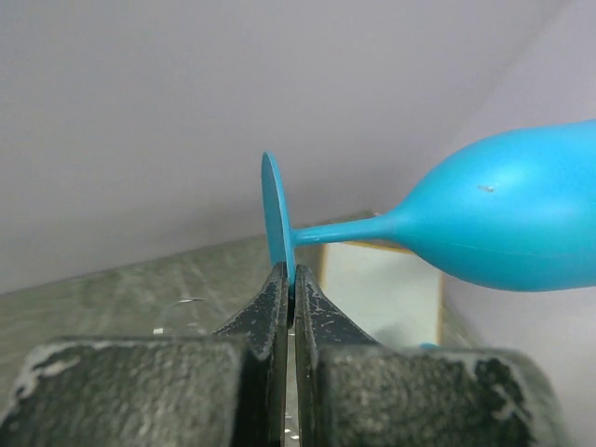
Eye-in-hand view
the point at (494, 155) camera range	152 mm
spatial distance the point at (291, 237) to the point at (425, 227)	57 mm
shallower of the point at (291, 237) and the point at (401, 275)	the point at (291, 237)
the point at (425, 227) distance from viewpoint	154 mm
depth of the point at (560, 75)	702 mm
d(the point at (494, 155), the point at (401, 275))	632 mm
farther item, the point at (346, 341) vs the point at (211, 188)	the point at (211, 188)
